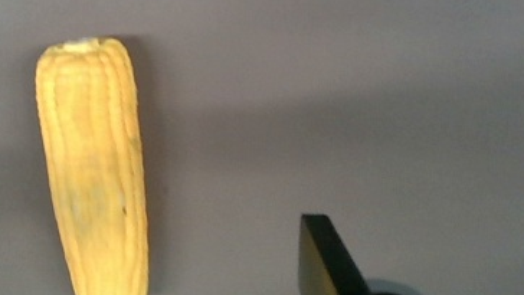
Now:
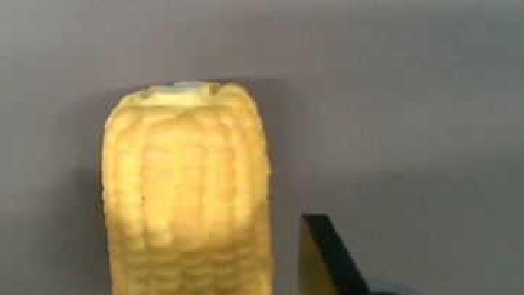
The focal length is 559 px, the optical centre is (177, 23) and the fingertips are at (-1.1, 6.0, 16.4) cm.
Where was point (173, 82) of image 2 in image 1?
[78, 38]
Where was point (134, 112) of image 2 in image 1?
[51, 56]
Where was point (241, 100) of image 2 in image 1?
[116, 47]
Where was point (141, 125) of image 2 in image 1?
[54, 64]
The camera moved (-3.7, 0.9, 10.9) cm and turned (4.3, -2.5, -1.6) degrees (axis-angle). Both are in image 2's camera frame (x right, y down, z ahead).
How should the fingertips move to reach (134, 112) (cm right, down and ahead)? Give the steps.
Match in image 1: (51, 56)
Lens distortion: small
Corrected for the turn = (51, 56) rotated by (-4.3, 2.5, 1.6) degrees = (74, 95)
Parallax in x = 74 - 134 = -60 px
Pixels from centre = 74 - 177 = -103 px
Depth = (focal length · move right - pixels from centre · move ahead) / parallax = (559 · (-3.7) - (-103) · 10.9) / (-60) = (-2068.3 - (-1122.7)) / (-60) = -945.6 / (-60) = 15.8 cm
Right of the camera = (x - centre x) · depth / focal length = (134 - 177) · 15.8 / 559 = -1.2 cm
Down from the camera = (y - centre y) · depth / focal length = (112 - 23) · 15.8 / 559 = 2.5 cm
From the fingertips = (right, down, depth) - fingertips = (-1.2, 2.5, 15.8) - (-1.1, 6.0, 16.4) = (-0.1, -3.5, -0.6) cm
Between the fingers? no
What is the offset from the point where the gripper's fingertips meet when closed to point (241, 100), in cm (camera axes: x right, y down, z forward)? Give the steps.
Match in image 1: (116, 47)
Lens distortion: small
Corrected for the turn = (116, 47) rotated by (-4.3, 2.5, 1.6) degrees = (139, 88)
Parallax in x = 139 - 241 = -102 px
Pixels from centre = 139 - 177 = -38 px
Depth = (focal length · move right - pixels from centre · move ahead) / parallax = (559 · (-3.7) - (-38) · 10.9) / (-102) = (-2068.3 - (-414.2)) / (-102) = -1654.1 / (-102) = 16.2 cm
Right of the camera = (x - centre x) · depth / focal length = (241 - 177) · 16.2 / 559 = 1.9 cm
Down from the camera = (y - centre y) · depth / focal length = (100 - 23) · 16.2 / 559 = 2.2 cm
From the fingertips = (right, down, depth) - fingertips = (1.9, 2.2, 16.2) - (-1.1, 6.0, 16.4) = (3.0, -3.8, -0.2) cm
Between the fingers? no
